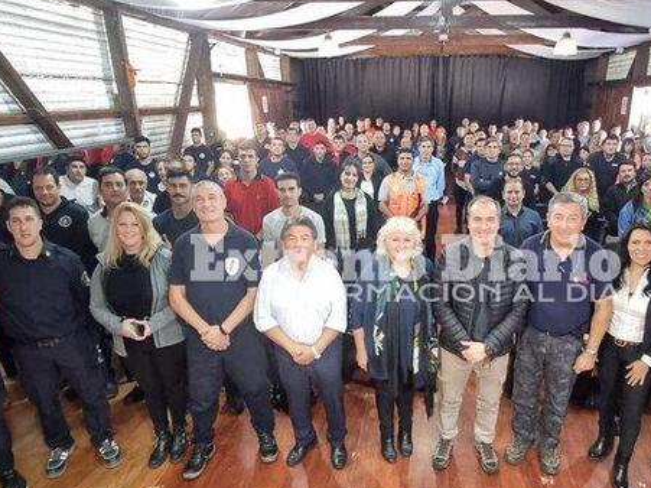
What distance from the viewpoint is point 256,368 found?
9.93 ft

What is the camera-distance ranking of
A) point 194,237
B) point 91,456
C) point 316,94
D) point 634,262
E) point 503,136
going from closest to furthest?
point 634,262, point 194,237, point 91,456, point 503,136, point 316,94

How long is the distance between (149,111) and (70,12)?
79.3 inches

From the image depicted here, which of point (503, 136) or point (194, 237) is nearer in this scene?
point (194, 237)

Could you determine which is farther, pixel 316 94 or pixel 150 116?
pixel 316 94

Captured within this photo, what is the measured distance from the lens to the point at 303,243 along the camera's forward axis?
2.65 metres

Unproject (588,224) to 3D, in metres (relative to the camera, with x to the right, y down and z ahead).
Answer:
(3.15, -0.23, 5.07)

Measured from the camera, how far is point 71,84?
7114 mm

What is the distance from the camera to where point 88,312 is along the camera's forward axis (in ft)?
10.5

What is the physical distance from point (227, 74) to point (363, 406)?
1061 centimetres

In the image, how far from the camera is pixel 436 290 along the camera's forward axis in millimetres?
2664

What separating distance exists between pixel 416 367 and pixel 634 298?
4.38 feet

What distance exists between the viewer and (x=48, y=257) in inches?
118

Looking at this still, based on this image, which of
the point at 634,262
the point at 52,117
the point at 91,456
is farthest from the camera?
the point at 52,117

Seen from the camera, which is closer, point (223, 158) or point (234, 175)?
point (234, 175)

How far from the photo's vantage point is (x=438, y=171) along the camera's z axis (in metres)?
6.89

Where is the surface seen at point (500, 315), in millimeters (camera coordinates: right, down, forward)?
(1031, 421, 2546)

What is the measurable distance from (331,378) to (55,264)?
5.67 ft

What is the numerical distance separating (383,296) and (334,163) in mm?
4886

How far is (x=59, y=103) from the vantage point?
6.85 meters

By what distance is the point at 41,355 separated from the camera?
3.09 meters

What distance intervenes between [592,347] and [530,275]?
58cm

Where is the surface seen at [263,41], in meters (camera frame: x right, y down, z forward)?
(-1.37, -4.91, 12.02)
